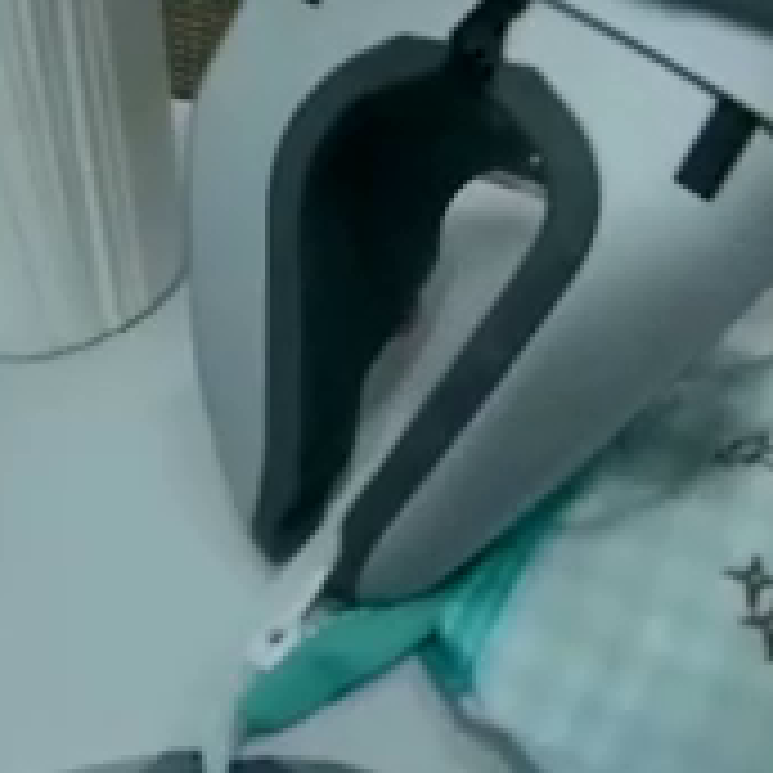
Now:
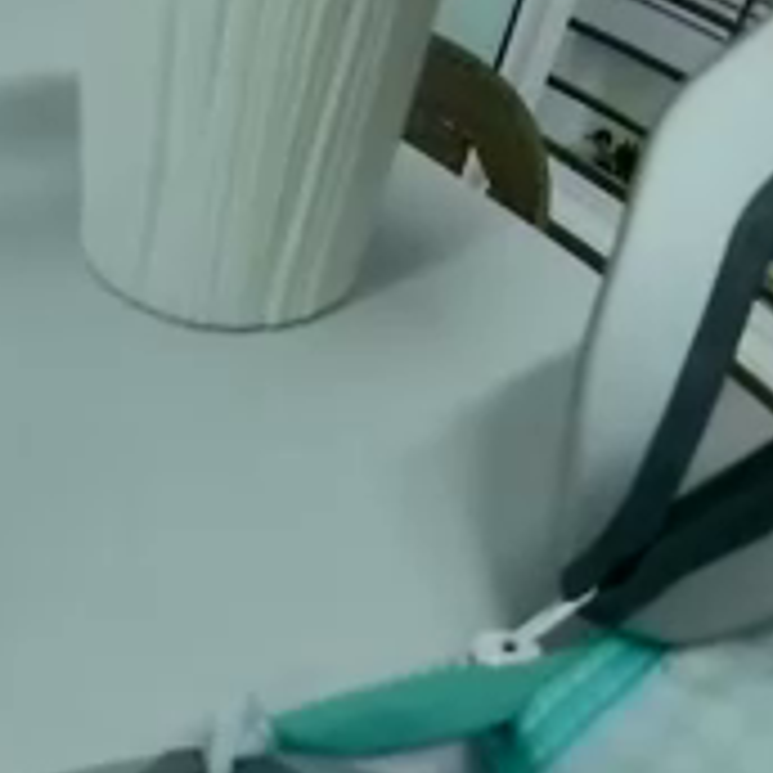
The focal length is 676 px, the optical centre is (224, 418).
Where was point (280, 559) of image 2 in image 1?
[185, 547]
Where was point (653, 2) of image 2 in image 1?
out of view
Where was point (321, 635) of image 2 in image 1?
[244, 605]
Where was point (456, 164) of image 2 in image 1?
hidden
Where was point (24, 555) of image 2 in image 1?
out of view
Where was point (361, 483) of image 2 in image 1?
hidden
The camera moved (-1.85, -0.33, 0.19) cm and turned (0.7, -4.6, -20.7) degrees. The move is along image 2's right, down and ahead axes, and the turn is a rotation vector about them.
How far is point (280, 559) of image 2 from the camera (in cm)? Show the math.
Match in image 1: (185, 547)
Lens distortion: small
With the camera's turn undone = (185, 547) rotated by (-0.7, 4.6, 20.7) degrees = (194, 542)
Disparity in x = 194 - 280 = -86 px
Pixels from centre = 194 - 224 = -30 px
Depth = (focal length * move right - pixels from centre * move ahead) / disparity = (676 * (-1.85) - (-30) * 0.19) / (-86) = (-1250.6 - (-5.7)) / (-86) = -1244.9 / (-86) = 14.5 cm
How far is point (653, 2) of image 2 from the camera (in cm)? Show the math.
Match in image 1: out of view, so can't triangulate
Depth by eye ≈ 163.5 cm
